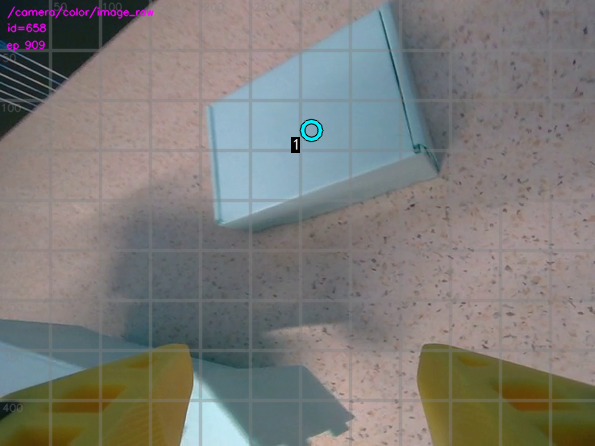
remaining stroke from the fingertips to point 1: 17 centimetres
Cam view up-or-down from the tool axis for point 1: Up
